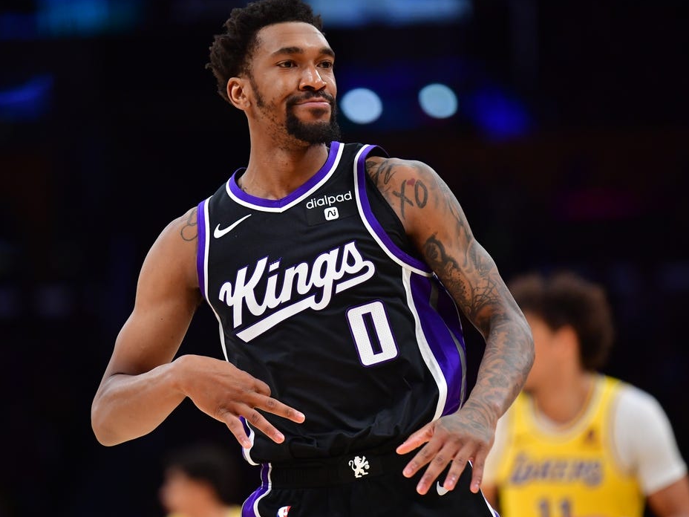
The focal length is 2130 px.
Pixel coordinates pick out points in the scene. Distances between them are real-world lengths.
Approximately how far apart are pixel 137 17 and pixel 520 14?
4.67m

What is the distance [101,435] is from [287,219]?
89 centimetres

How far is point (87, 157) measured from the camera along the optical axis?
28.9m

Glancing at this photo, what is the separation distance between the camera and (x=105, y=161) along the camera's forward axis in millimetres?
29295

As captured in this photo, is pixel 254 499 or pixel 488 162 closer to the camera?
pixel 254 499

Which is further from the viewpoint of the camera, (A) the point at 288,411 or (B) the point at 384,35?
(B) the point at 384,35

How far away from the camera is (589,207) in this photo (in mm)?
26609

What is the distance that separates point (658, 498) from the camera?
963 centimetres

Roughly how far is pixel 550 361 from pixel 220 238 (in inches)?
156

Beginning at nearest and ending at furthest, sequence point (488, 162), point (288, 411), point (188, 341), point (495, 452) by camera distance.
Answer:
1. point (288, 411)
2. point (495, 452)
3. point (188, 341)
4. point (488, 162)

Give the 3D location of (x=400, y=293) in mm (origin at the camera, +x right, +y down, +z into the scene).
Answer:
(168, 103, 6385)

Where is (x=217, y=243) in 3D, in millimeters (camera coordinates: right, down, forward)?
(-402, -48, 6731)

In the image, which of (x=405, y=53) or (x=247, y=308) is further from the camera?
(x=405, y=53)

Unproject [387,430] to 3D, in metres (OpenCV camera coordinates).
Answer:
(0.12, 0.49, 6.03)

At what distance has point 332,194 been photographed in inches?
261

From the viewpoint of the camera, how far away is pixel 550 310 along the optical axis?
34.8 feet

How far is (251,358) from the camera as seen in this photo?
6443 millimetres

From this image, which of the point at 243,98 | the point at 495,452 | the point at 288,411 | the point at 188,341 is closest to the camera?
the point at 288,411

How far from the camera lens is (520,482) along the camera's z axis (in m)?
10.1

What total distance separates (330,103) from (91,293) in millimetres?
19671

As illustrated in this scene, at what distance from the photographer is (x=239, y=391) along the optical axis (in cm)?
565

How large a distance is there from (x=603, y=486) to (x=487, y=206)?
612 inches

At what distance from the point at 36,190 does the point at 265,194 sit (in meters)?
23.2
